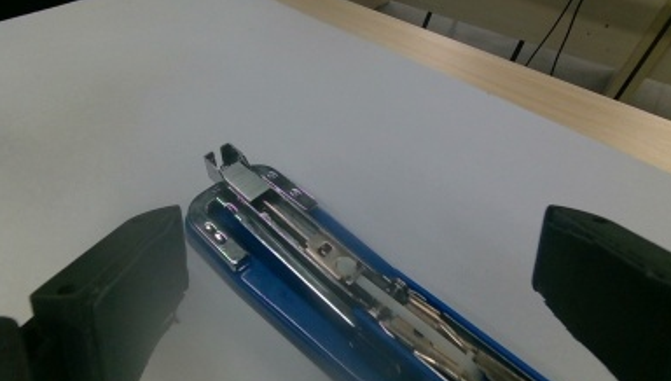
The segment joining the surface at (x=385, y=243) and the surface at (x=462, y=343) has a length of 72 mm.
In this photo, of the surface at (x=507, y=49) and the surface at (x=608, y=63), the one closer to the camera is the surface at (x=608, y=63).
The camera is separated from the surface at (x=535, y=144) by 246 mm.
